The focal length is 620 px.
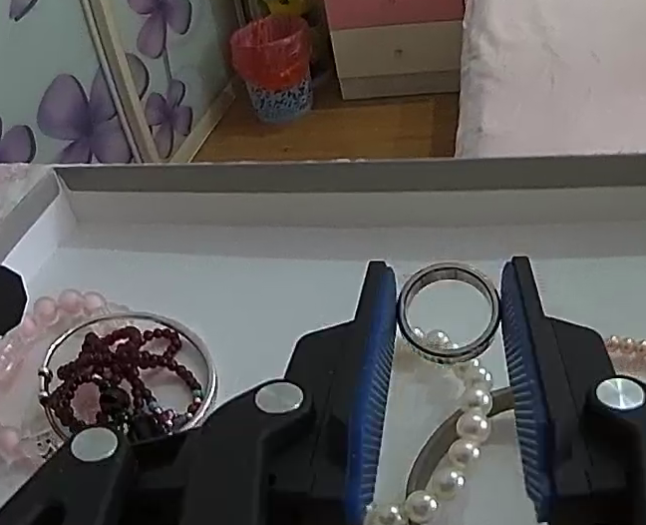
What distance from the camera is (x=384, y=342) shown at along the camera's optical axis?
10.5cm

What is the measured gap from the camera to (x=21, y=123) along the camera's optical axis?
1.225 meters

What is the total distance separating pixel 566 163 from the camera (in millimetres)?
232

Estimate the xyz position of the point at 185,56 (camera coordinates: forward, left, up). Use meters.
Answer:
(1.847, 0.452, 0.626)

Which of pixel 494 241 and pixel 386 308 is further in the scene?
pixel 494 241

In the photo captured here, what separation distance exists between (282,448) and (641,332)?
0.162 m

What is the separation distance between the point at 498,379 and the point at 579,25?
1.130m

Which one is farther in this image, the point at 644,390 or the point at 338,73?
the point at 338,73

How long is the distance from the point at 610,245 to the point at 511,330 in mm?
147

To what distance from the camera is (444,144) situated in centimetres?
167.7

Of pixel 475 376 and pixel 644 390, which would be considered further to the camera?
pixel 475 376

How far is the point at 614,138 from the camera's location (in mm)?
799

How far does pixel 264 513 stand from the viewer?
0.069 m

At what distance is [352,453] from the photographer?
8.0 cm

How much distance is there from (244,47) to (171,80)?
0.255m

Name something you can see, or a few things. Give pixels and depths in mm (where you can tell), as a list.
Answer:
- silver ring (449, 312)
- white pearl bracelet (467, 435)
- shallow white tray (402, 206): 260 mm

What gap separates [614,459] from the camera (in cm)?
7.1

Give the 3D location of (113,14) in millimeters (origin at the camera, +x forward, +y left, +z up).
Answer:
(1462, 577, 609)
